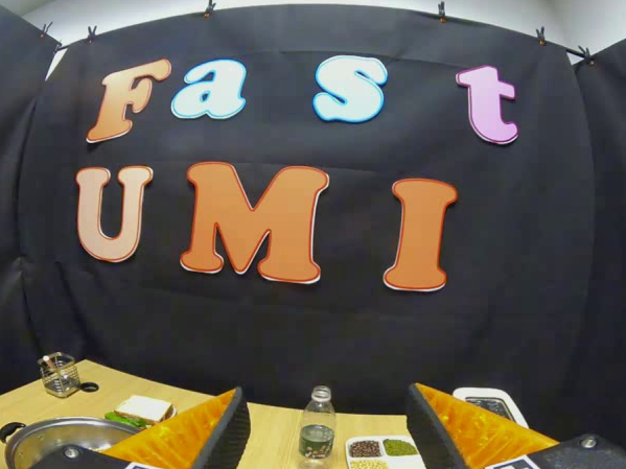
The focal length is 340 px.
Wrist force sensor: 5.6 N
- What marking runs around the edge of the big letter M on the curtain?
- It has a darker reddish outline around its orange face.
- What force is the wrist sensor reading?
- The wrist force sensor reads 5.6 N.
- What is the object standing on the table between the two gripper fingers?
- A clear bottle
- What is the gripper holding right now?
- Nothing
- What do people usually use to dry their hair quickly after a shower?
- A hair dryer
- Distance from camera to the spot at pixel (609, 209) minus distance to the small bottle located at (316, 431): what is it?
- 24.3 centimeters
